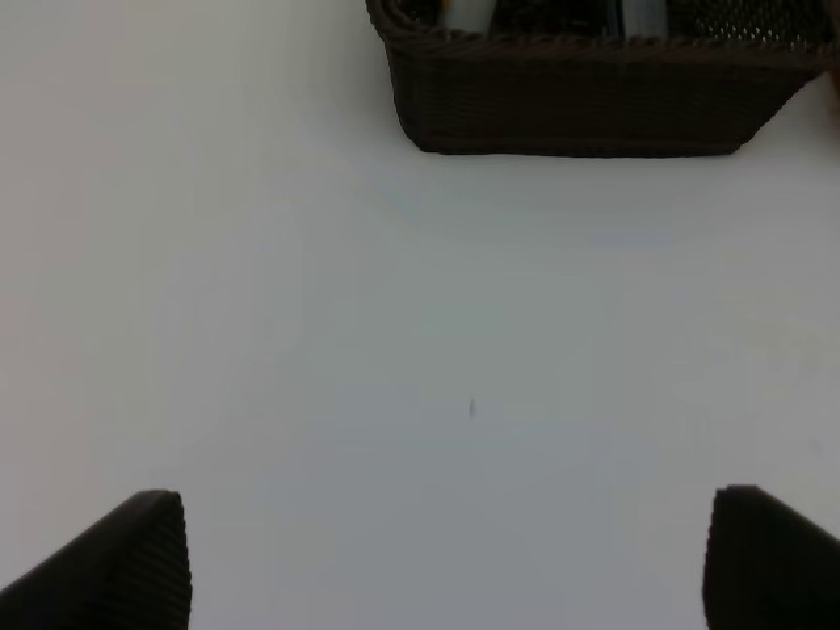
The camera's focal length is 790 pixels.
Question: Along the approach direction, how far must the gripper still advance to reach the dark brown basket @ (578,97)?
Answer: approximately 0.388 m

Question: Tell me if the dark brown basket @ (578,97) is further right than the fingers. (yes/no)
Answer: yes

